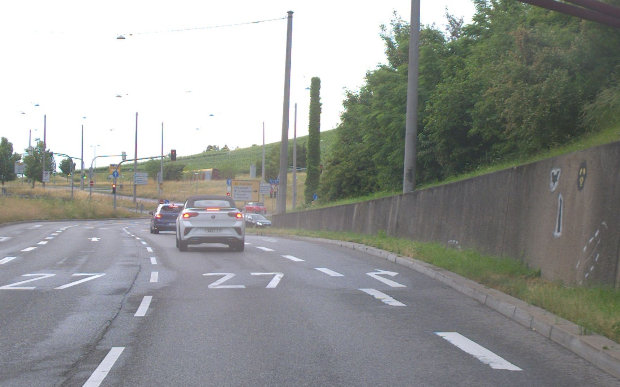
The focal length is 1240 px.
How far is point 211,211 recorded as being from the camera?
32595 mm

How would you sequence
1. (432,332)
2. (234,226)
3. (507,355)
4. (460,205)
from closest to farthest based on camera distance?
(507,355) < (432,332) < (460,205) < (234,226)

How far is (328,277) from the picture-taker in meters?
21.8

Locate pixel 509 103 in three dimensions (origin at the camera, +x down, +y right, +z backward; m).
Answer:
(-2.07, 4.59, -28.58)

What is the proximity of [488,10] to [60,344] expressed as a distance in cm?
2944

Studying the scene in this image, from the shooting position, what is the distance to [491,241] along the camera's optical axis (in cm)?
2527

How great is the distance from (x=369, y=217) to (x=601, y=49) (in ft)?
55.7

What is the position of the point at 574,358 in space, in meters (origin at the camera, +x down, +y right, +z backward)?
(1.52, 2.45, -11.48)

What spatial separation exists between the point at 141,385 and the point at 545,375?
10.9ft

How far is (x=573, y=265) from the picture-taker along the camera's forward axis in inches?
730

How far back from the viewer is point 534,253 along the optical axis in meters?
21.3

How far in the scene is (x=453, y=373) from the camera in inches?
405

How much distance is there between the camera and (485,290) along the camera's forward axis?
17376 mm

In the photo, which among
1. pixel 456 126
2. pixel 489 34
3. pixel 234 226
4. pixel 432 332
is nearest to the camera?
pixel 432 332

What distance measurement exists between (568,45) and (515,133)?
4293 mm

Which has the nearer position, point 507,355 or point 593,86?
point 507,355

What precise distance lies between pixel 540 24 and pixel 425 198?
5.64 m

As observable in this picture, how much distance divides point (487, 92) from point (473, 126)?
2.15m

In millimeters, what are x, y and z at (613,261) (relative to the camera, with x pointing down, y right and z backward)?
(898, 4009, -16401)

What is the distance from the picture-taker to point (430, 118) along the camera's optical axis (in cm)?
3858

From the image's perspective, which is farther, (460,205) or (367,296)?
(460,205)

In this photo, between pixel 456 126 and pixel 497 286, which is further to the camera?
pixel 456 126

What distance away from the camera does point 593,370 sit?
10.6 m
